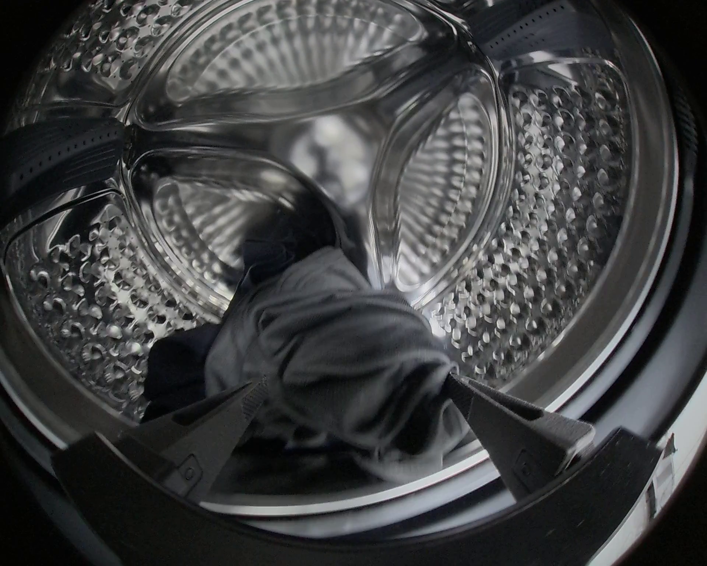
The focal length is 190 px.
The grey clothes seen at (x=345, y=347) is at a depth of 4 inches.
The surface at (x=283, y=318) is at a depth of 5 inches.
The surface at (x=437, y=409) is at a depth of 3 inches.
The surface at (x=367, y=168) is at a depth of 7 inches.
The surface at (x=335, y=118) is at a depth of 5 inches.
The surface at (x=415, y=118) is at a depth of 6 inches.
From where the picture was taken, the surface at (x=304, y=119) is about 5 inches away.
